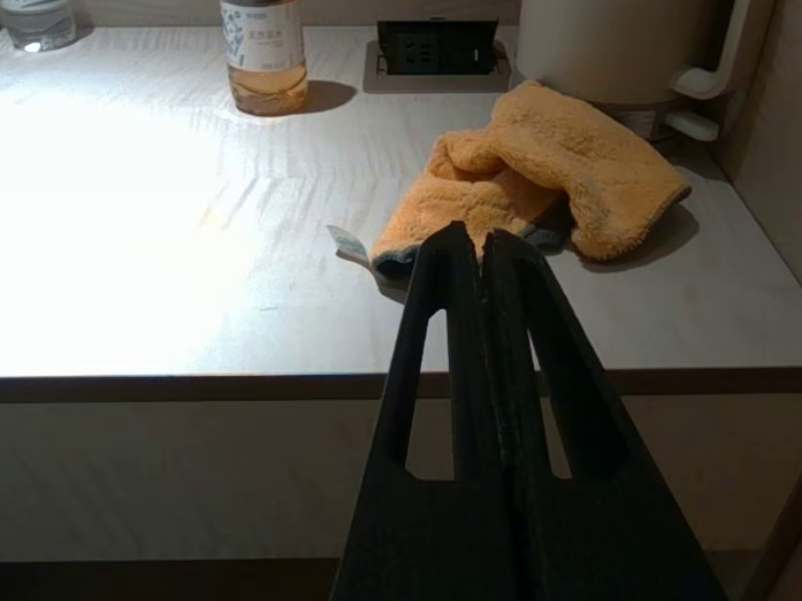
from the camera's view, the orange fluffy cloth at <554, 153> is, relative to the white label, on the right.
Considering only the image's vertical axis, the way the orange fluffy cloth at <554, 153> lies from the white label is down.
